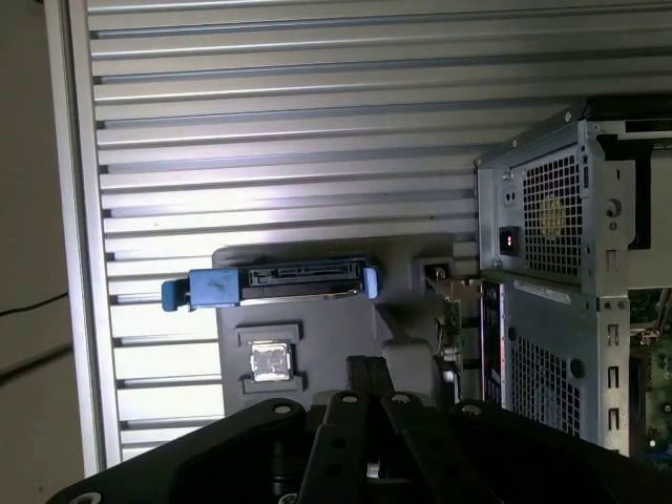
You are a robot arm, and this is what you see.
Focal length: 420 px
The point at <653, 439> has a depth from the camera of 0.376 metres.
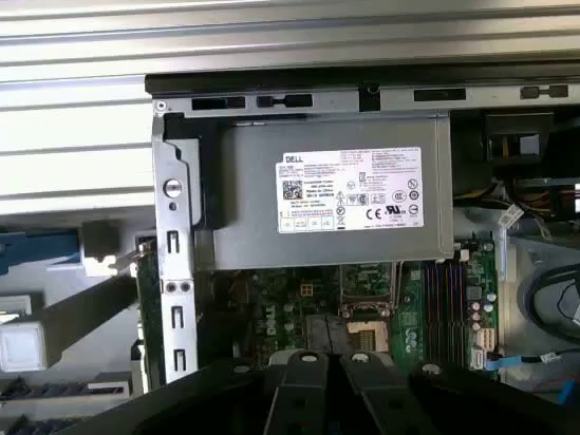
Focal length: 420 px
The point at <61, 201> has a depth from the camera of 0.378 metres.
